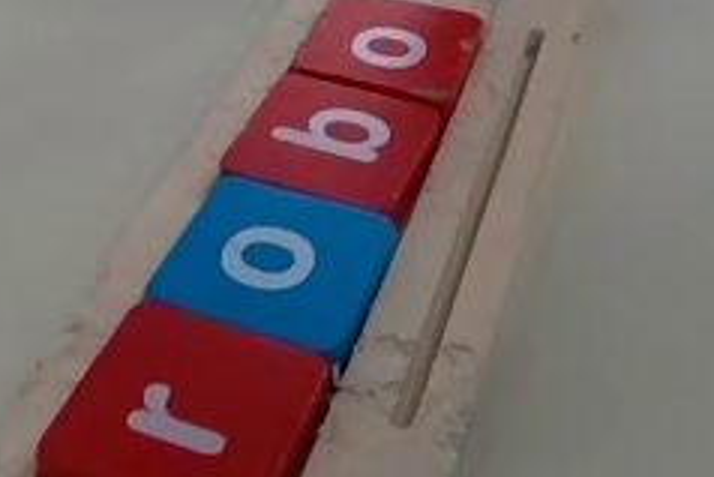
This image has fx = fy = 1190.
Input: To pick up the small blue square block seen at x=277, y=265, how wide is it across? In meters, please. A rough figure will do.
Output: 0.03
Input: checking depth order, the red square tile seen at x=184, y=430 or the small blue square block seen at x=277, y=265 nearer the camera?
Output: red square tile
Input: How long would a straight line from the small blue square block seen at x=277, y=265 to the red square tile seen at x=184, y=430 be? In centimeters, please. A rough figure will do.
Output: 3
